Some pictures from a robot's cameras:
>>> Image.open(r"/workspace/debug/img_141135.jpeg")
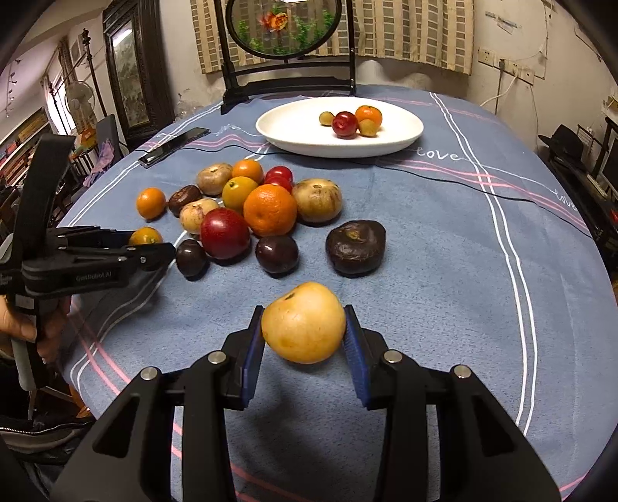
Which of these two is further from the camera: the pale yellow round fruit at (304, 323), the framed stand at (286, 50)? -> framed stand
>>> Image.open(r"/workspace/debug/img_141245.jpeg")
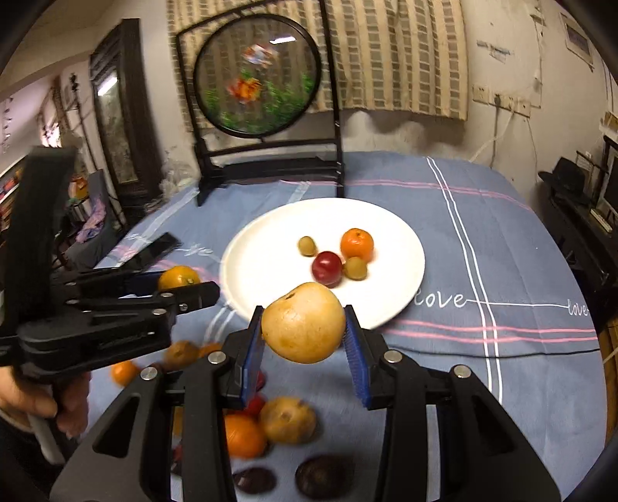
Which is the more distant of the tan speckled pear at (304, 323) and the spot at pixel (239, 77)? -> spot at pixel (239, 77)
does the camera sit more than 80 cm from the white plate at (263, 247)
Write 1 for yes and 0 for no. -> 0
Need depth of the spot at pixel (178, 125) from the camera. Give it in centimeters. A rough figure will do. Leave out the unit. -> 121
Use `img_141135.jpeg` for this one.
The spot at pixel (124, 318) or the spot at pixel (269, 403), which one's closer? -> spot at pixel (269, 403)
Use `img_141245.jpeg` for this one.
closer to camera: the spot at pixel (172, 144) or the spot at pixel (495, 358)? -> spot at pixel (495, 358)
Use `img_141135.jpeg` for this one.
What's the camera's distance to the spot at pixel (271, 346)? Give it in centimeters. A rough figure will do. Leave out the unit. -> 10
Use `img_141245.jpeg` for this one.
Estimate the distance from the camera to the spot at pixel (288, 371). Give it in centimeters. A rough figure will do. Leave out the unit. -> 21
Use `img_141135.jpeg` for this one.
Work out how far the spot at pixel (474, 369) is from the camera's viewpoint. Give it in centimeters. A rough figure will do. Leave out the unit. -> 11
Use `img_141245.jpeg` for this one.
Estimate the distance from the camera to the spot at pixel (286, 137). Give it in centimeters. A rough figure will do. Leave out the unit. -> 110
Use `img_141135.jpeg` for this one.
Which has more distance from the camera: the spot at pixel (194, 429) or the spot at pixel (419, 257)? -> spot at pixel (419, 257)
